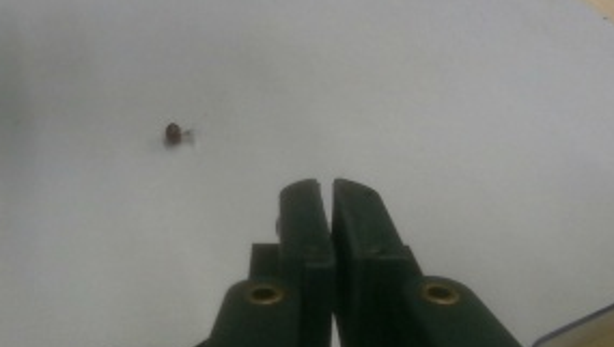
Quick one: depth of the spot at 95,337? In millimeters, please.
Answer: 192 millimeters
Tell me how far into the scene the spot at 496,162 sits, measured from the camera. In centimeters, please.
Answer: 28.0 centimeters
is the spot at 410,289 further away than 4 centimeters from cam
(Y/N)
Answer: Y
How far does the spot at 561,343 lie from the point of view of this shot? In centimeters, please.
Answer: 18.6 centimeters
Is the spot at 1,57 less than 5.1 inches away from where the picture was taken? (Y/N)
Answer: N
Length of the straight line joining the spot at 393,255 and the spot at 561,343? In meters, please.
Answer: 0.151 meters
